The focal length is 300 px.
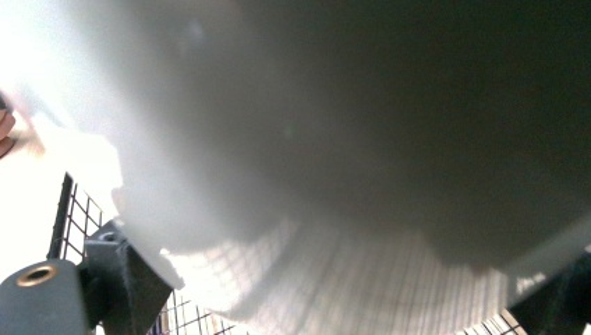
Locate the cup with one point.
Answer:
[314, 140]

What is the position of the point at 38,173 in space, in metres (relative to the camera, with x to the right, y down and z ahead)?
(-0.247, 0.006, 0.289)

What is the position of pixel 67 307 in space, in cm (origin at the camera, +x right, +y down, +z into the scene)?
(-4.0, 2.5, 5.3)

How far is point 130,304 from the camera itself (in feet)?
0.216

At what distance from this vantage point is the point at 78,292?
2.24 inches

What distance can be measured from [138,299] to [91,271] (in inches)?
0.47

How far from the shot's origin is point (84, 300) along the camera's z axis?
0.184 feet

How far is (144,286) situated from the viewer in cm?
7.0

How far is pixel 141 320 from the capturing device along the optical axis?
0.228 ft

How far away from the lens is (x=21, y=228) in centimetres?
24.6

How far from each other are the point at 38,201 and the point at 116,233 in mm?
272

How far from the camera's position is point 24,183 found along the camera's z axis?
281mm

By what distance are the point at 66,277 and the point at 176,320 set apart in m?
0.151

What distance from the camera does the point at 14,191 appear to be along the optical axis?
0.274 m
